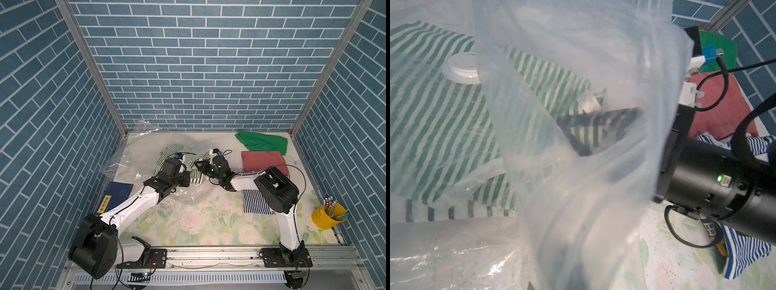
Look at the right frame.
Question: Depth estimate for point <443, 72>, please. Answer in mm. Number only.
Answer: 202

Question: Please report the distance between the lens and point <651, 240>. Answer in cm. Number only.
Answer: 25.9

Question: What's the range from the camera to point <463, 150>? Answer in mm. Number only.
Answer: 185

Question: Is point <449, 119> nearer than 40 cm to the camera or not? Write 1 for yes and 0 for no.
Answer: 1

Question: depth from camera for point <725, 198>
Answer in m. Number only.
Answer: 0.120

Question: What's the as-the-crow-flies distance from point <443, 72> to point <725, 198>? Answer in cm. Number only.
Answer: 32.3

